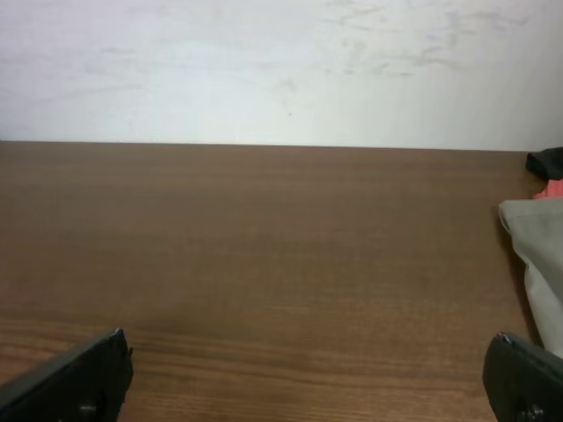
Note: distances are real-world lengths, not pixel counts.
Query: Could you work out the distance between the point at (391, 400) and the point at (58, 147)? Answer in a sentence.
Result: The distance is about 26.0 inches.
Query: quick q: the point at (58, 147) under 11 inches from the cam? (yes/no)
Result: no
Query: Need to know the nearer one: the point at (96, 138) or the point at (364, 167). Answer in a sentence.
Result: The point at (364, 167) sits closer.
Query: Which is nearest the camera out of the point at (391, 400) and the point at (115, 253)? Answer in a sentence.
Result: The closer one is the point at (391, 400).
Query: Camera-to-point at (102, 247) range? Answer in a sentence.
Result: It's 16.3 inches away.
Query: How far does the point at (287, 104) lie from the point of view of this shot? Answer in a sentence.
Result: The depth is 23.8 inches.
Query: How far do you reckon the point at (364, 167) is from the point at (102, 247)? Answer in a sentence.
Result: It's about 14.1 inches.
